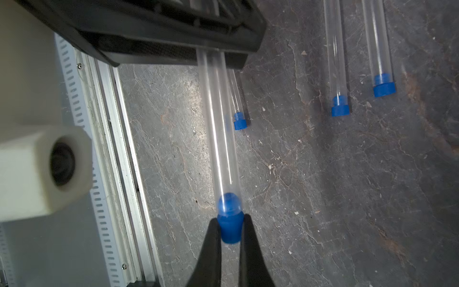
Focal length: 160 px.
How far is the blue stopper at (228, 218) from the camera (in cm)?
8.6
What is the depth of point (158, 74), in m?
0.247
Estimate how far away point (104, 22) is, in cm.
6.1
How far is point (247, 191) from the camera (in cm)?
22.3
